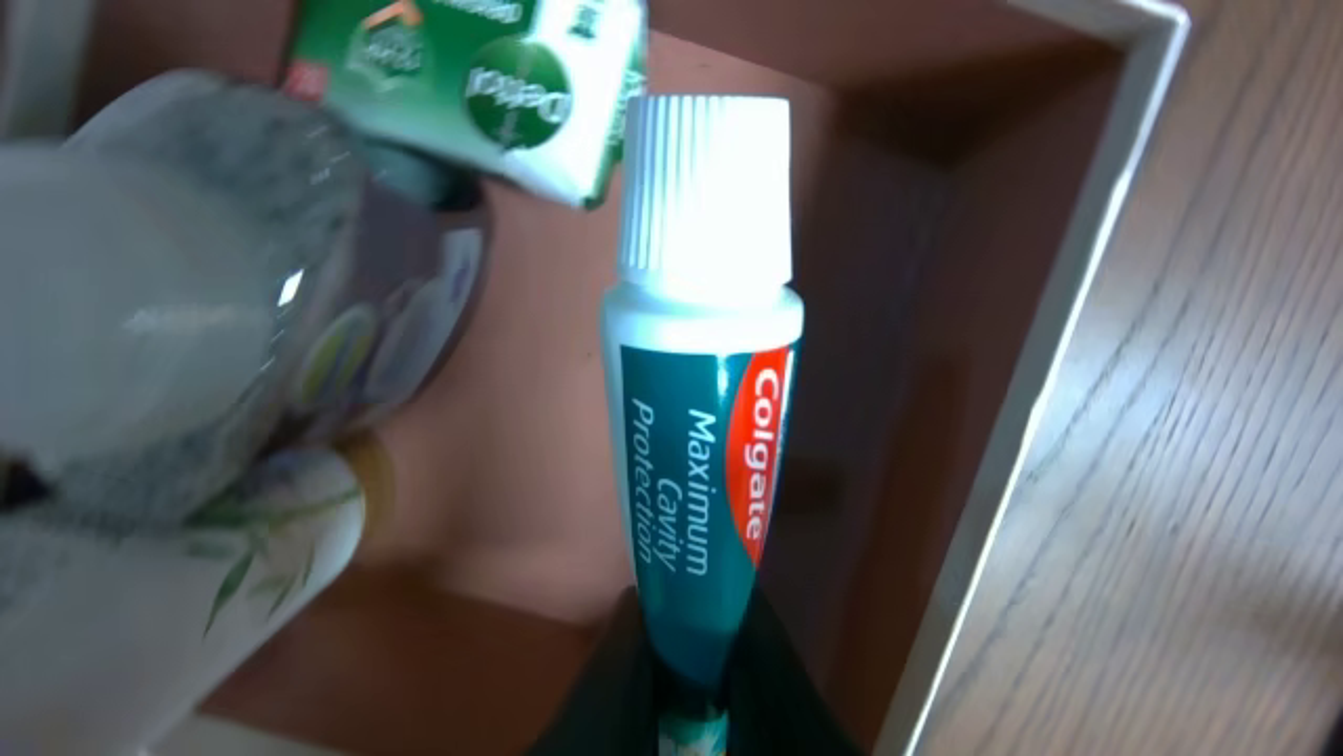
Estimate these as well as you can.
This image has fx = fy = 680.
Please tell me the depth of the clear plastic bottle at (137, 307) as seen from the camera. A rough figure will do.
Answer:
Depth: 9 cm.
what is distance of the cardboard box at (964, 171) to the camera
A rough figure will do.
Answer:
20 cm from the camera.
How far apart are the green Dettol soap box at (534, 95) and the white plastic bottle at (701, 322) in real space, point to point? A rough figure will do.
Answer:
It comes to 14 cm.
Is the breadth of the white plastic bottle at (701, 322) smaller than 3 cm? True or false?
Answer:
True.
